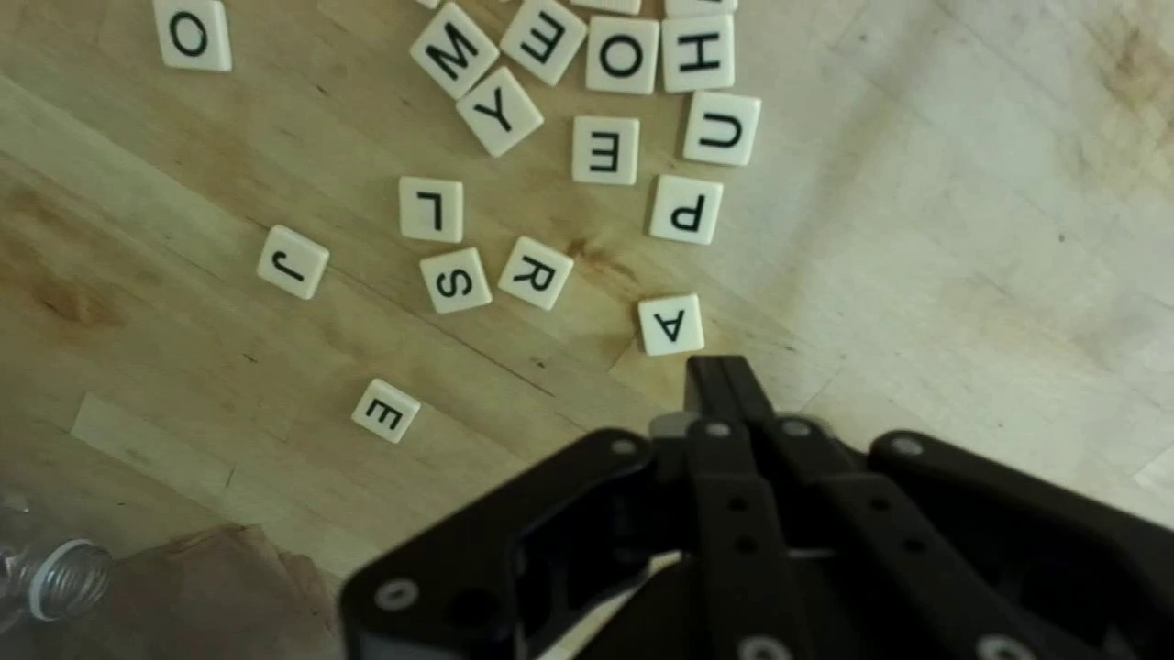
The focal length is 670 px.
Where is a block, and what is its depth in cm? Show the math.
Position in the image: (723, 113)
Opposite edges: (716, 163), (727, 93)
Apparent size = sqrt((727 - 716)**2 + (163 - 93)**2) = 71 px
Real size ~ 1.9 cm
Depth = focal length * real size / apparent size = 670 * 1.9 / 71 = 17.9 cm
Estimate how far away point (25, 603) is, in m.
0.237
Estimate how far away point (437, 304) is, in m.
0.216
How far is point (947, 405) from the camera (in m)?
0.220
